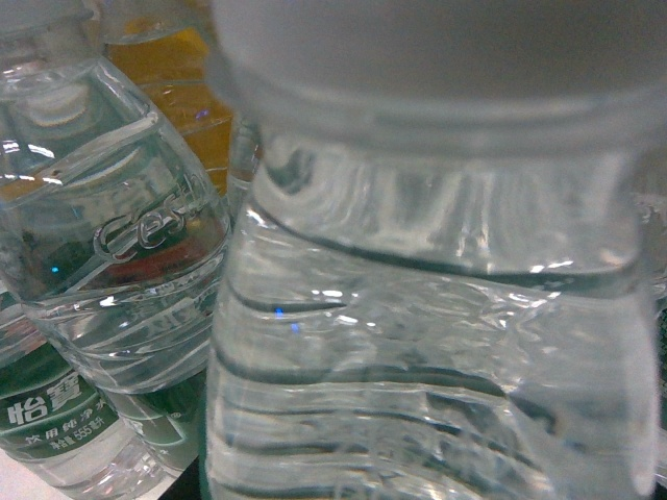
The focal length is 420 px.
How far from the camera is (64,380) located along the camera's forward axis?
152 mm

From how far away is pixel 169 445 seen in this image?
14.3 centimetres

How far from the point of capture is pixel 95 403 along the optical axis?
16.5 centimetres

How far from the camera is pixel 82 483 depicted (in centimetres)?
18.8

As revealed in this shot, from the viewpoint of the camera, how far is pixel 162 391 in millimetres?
126

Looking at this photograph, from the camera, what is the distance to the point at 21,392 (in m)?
0.14

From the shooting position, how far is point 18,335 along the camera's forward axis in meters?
0.13

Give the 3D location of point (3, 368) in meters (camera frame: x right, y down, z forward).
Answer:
(-0.112, 0.036, 0.137)

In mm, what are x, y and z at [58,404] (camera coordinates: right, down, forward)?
(-105, 54, 154)

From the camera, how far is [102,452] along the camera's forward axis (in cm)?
17.9

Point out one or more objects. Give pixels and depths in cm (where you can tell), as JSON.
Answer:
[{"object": "green label", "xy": [47, 411], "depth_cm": 15.3}, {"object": "water bottle", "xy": [438, 345]}]
